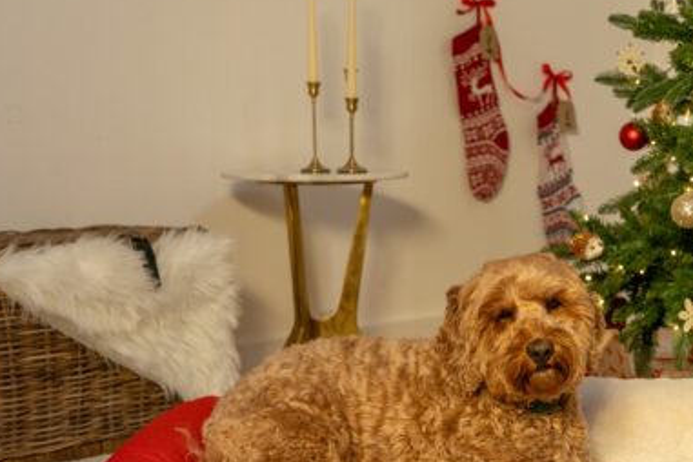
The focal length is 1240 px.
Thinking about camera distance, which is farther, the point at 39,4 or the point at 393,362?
the point at 39,4

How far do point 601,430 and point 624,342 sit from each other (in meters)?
0.72

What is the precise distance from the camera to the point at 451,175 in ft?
16.5

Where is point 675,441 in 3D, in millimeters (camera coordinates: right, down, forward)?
(745, 476, 2743)

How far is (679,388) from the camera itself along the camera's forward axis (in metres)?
2.85

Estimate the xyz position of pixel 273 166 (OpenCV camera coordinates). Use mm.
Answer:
(-250, -226, 4470)

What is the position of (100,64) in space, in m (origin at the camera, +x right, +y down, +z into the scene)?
(-0.77, -0.52, 4.09)

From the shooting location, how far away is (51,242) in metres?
3.47

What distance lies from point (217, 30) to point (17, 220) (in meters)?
0.92

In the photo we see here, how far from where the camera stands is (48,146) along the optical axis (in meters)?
4.00

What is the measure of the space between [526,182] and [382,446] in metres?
3.04

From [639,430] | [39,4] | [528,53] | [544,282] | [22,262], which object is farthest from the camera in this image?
[528,53]

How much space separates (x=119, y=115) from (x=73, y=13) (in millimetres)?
342

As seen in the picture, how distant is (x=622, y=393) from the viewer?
2836 millimetres

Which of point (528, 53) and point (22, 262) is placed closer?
point (22, 262)

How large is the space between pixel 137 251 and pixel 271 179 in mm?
646

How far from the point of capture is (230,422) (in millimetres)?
2346

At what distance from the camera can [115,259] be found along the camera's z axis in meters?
3.37

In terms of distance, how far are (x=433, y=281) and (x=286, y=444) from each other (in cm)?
271

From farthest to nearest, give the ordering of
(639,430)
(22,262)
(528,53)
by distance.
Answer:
(528,53)
(22,262)
(639,430)

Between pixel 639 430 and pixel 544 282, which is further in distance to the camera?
pixel 639 430

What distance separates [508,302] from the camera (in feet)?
7.20

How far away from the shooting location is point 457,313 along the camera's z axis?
2.26 metres
